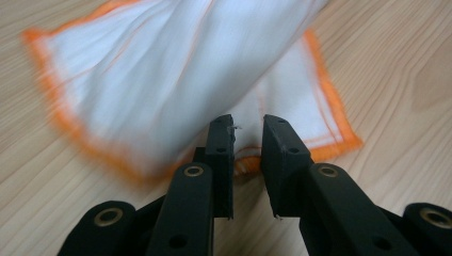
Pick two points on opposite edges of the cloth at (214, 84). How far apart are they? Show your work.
Physical size ≈ 15.9 cm
Endpoints: (47, 95), (327, 77)
Size in the image = √((327 − 47)² + (95 − 77)²) = 281 px
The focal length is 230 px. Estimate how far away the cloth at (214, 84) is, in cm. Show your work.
Depth = focal length × physical size ÷ size in the image = 230 × 15.9 ÷ 281 = 13.0 cm
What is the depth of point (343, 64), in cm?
13.8
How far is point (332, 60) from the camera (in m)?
0.140
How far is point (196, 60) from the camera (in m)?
0.130
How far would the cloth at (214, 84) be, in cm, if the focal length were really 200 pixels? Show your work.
Depth = focal length × physical size ÷ size in the image = 200 × 15.9 ÷ 281 = 11.3 cm
